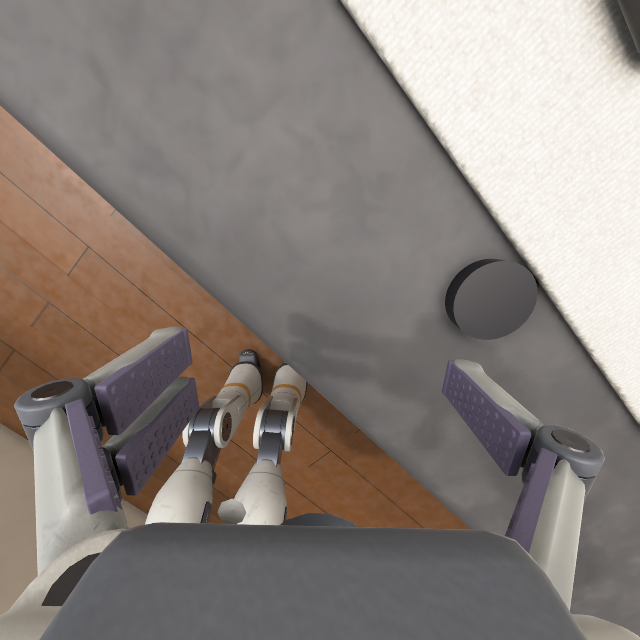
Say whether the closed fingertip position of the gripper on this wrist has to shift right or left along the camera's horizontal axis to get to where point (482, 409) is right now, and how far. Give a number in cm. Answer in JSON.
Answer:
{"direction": "right", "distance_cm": 6.1}

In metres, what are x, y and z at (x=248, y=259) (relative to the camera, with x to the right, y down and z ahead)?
(-0.055, -0.046, 0.205)

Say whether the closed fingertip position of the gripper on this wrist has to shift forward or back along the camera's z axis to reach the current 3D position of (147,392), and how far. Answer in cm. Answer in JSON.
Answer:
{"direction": "back", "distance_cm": 3.4}

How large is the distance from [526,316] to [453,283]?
59mm

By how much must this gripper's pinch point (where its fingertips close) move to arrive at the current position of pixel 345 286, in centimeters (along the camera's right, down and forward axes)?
(2.0, -5.2, 8.1)

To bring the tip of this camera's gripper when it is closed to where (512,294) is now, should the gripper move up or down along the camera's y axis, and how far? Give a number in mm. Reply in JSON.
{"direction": "up", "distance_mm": 44}

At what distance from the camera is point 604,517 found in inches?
11.45

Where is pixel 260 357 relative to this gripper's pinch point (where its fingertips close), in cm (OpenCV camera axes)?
(-22.9, 11.9, 90.8)

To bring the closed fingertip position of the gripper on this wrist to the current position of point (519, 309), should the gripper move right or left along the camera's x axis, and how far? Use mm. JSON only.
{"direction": "right", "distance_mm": 148}

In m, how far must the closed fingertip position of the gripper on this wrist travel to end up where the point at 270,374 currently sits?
0.971

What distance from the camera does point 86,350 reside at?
103.9 cm

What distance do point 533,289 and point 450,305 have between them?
5.7 cm

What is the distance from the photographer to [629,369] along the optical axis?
0.221 metres

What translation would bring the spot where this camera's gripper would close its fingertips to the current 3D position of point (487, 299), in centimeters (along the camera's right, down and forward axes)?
(12.3, -4.1, 6.7)

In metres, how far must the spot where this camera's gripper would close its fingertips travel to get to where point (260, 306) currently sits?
0.106

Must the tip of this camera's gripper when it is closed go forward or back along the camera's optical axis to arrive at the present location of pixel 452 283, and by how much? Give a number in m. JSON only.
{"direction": "forward", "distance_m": 0.076}

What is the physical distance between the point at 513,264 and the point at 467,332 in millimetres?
56

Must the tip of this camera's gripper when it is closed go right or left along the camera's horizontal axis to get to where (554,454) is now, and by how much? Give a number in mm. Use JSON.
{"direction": "right", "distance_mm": 65}

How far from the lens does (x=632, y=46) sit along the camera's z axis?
153 millimetres

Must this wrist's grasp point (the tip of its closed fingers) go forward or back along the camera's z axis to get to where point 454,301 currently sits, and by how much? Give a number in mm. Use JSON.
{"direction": "forward", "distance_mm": 68}
